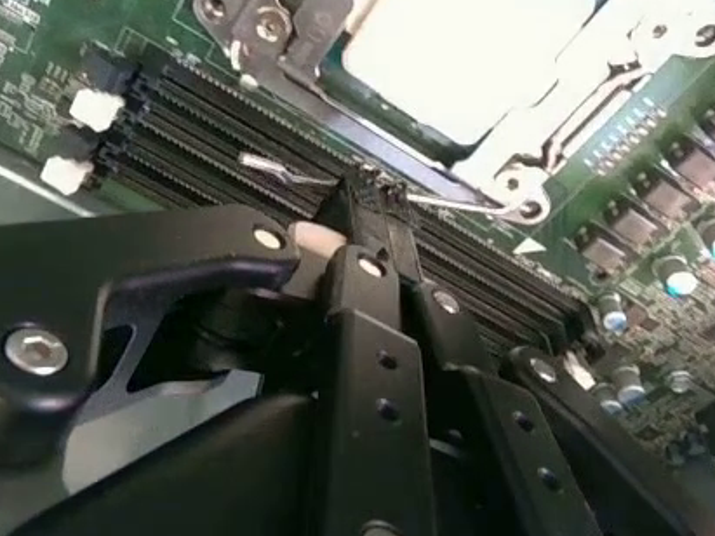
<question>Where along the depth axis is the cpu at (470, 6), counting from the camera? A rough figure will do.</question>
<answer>Roughly 14 centimeters from the viewpoint.</answer>
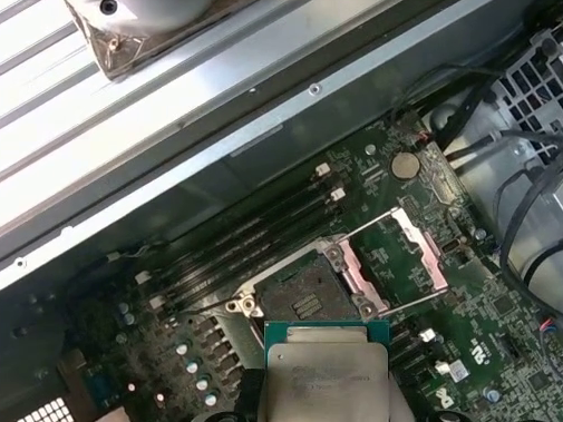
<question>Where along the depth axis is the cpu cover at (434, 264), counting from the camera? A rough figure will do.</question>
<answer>Roughly 31 centimeters from the viewpoint.</answer>
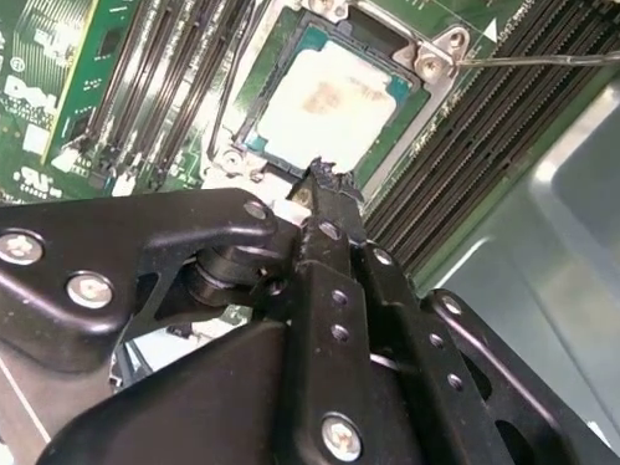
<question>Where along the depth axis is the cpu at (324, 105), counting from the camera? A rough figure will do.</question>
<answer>Roughly 18 centimeters from the viewpoint.</answer>
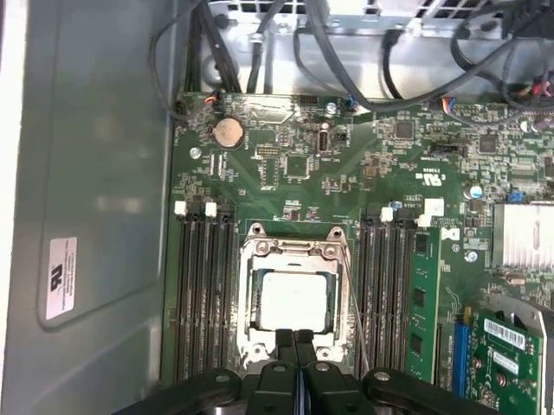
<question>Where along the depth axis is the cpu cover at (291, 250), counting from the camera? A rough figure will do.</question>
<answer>Roughly 23 centimeters from the viewpoint.</answer>
